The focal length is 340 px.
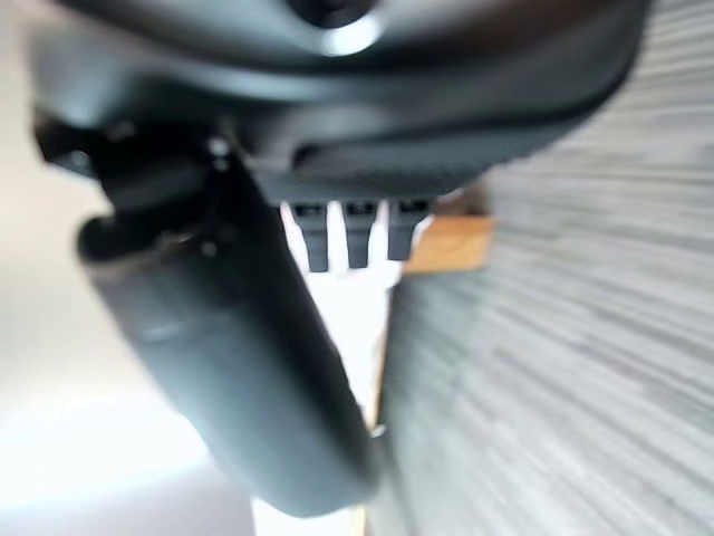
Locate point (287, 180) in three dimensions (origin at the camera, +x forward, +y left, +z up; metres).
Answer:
(0.081, 0.017, 0.024)

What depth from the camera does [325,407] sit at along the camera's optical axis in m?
0.070

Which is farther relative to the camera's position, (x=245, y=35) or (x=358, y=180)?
(x=358, y=180)

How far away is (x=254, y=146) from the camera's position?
5.8 centimetres

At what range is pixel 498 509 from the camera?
2.967 feet

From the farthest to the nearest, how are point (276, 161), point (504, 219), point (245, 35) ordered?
point (504, 219) → point (276, 161) → point (245, 35)

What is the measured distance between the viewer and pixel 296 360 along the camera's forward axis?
0.064m

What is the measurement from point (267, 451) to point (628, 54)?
0.091 meters

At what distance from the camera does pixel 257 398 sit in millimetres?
63

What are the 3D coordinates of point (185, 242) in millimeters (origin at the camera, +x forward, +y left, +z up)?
(52, 26, 6)

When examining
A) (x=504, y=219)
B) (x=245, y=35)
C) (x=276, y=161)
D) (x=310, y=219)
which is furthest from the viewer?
(x=504, y=219)

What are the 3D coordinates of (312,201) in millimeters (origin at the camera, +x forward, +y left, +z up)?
(102, 13, 24)

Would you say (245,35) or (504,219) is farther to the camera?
(504,219)

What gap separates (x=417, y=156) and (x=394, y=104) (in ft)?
0.056

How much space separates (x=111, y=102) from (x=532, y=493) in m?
1.052

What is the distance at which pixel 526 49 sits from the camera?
43 millimetres

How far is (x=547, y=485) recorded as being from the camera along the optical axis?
0.784 m

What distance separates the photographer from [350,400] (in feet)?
0.255

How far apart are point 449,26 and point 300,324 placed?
51 mm

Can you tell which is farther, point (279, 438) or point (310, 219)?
point (310, 219)

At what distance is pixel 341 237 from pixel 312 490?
0.146 metres

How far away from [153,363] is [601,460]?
887mm

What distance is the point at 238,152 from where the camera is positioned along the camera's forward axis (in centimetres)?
6.0
